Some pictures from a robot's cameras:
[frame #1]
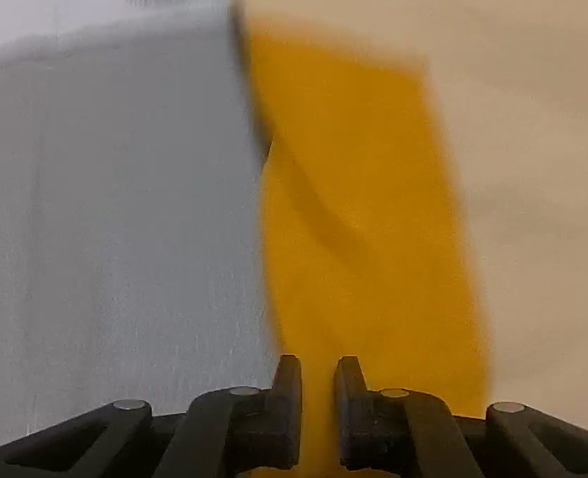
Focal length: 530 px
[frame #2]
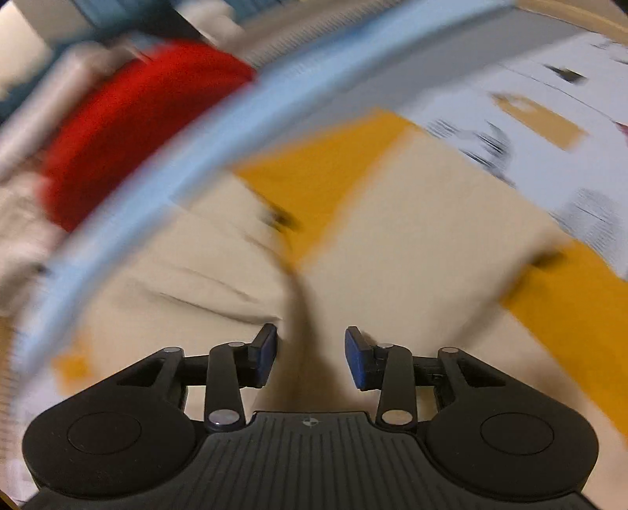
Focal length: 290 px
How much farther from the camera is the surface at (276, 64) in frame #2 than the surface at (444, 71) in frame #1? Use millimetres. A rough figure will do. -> 476mm
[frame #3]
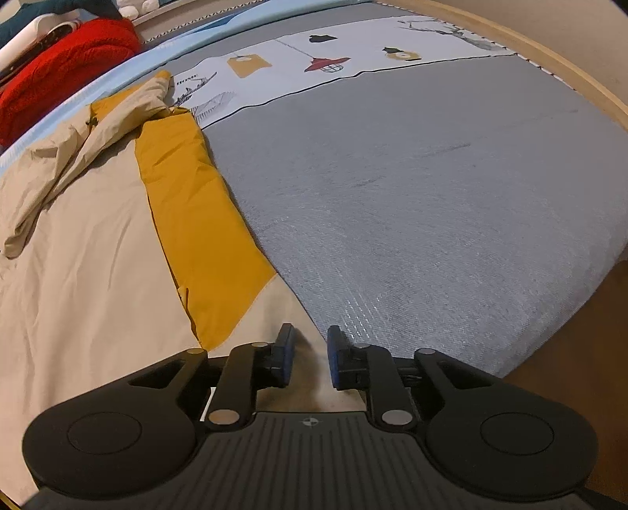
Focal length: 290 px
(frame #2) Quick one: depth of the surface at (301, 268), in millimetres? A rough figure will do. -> 245mm
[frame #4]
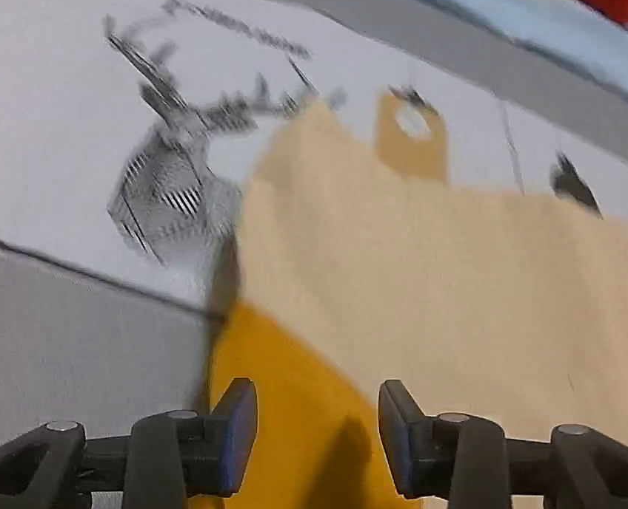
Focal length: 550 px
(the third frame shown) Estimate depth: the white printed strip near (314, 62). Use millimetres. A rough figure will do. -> 377mm
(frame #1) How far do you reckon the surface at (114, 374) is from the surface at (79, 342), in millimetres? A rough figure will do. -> 23mm
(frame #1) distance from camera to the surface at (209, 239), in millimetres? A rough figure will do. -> 236mm
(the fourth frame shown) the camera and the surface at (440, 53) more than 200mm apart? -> Yes
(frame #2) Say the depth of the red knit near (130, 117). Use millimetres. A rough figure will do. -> 435mm
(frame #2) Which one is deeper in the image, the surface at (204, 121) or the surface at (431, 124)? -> The surface at (204, 121)
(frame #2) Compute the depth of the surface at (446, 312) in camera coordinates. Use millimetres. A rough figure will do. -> 172mm
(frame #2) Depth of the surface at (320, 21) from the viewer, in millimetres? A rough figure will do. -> 797mm
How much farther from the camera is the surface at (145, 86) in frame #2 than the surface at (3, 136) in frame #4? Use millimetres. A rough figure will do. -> 139mm
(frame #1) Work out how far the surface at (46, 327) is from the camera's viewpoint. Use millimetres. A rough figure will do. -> 221mm
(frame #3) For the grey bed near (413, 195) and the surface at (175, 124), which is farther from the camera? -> The surface at (175, 124)
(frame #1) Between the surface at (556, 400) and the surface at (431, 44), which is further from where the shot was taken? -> The surface at (431, 44)
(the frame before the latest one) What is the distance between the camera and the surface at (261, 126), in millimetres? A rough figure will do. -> 289mm
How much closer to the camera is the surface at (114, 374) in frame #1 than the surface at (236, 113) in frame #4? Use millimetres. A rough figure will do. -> 140mm
